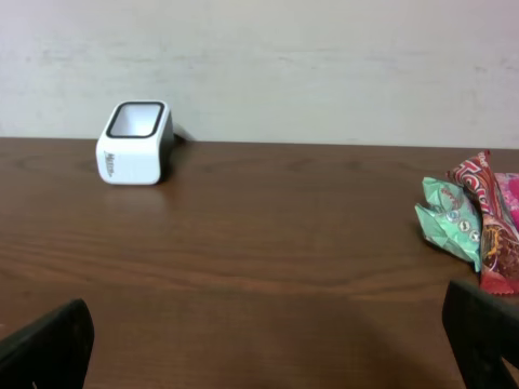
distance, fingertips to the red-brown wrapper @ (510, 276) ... 309 mm.
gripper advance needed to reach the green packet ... 237 mm.
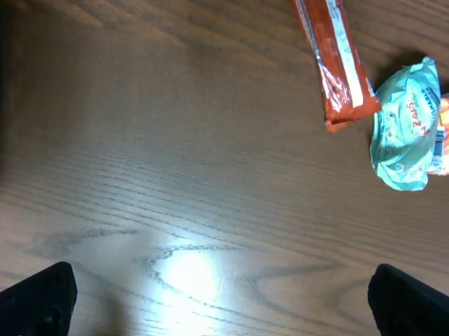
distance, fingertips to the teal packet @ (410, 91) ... 259 mm.
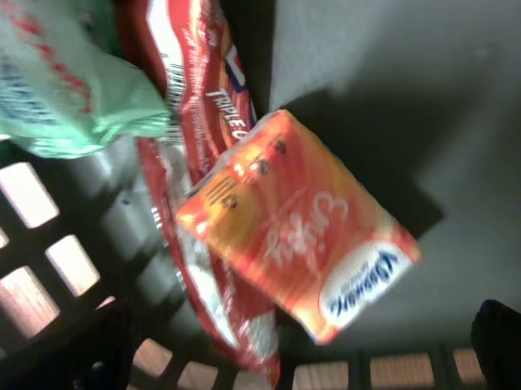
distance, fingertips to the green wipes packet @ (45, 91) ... 96 mm.
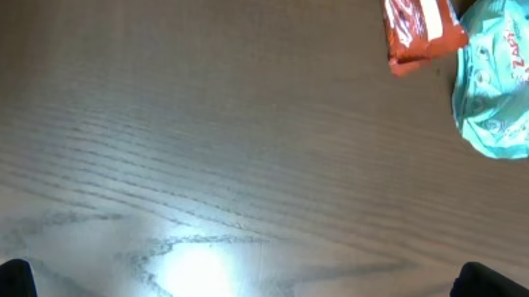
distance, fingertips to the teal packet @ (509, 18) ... 259 mm.
